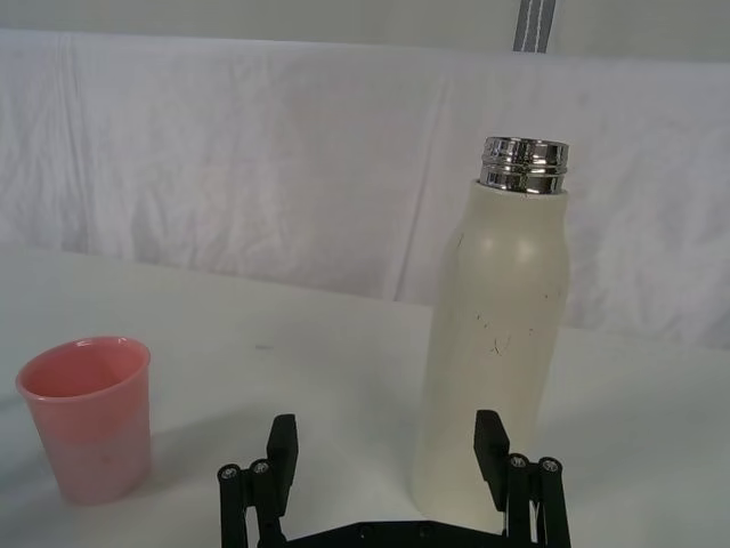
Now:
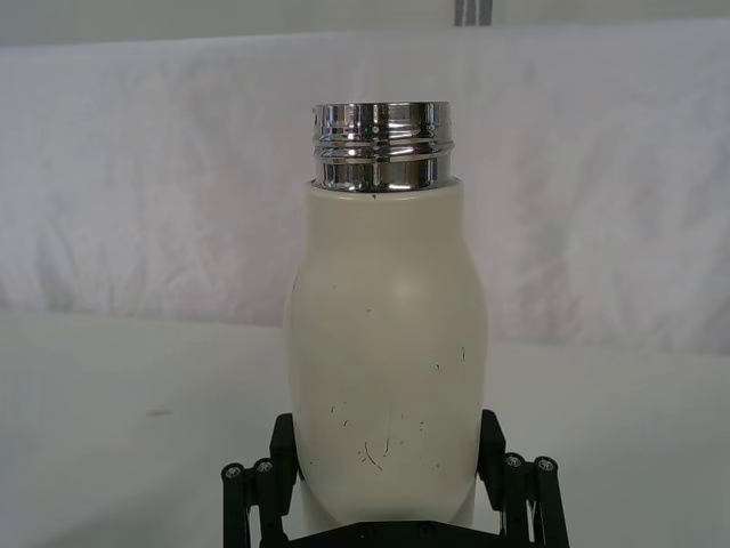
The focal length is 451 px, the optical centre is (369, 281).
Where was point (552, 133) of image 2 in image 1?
[598, 148]
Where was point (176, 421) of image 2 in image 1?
[278, 355]
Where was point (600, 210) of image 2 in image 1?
[632, 218]
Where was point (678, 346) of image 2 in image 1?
[687, 341]
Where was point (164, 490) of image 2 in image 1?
[282, 399]
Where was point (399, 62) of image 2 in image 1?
[475, 77]
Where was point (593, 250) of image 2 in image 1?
[622, 252]
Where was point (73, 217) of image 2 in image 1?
[171, 184]
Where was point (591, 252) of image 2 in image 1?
[620, 254]
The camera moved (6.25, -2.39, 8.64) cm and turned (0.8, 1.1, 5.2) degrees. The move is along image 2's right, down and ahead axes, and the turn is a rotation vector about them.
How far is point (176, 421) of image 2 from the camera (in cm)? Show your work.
Same point in image 1: (278, 355)
Lens distortion: small
With the camera's turn undone = (278, 355) rotated by (-0.8, -1.1, -5.2) degrees = (276, 370)
Shift in x = 276 - 176 = 100 px
Pixels from centre = 276 - 369 = -93 px
Depth = (focal length × move right - pixels from centre × move ahead) / shift = (451 × 6.25 - (-93) × 8.64) / 100 = (2818.75 - (-803.52)) / 100 = 3622.27 / 100 = 36.2 cm
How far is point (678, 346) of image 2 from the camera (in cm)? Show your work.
Same point in image 1: (687, 341)
Lens distortion: small
With the camera's turn undone = (687, 341) rotated by (-0.8, -1.1, -5.2) degrees = (679, 318)
Shift in y = 318 - 346 = -28 px
Pixels from centre = 318 - 281 = 37 px
Depth = (focal length × move down - pixels from centre × move ahead) / shift = (451 × (-2.39) - 37 × 8.64) / (-28) = (-1077.89 - 319.68) / (-28) = -1397.57 / (-28) = 49.9 cm
